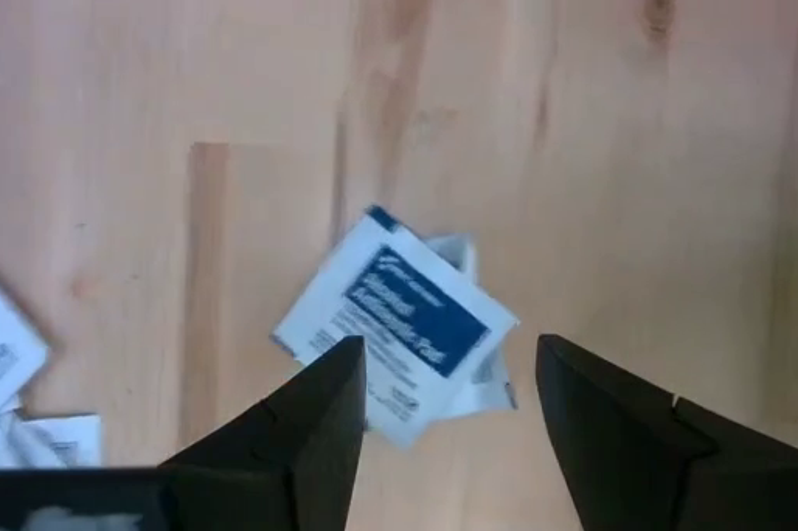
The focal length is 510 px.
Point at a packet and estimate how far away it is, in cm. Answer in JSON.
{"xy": [393, 317], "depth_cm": 14.0}
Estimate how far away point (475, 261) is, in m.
0.142
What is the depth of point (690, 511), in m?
0.059
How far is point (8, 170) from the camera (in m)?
0.153
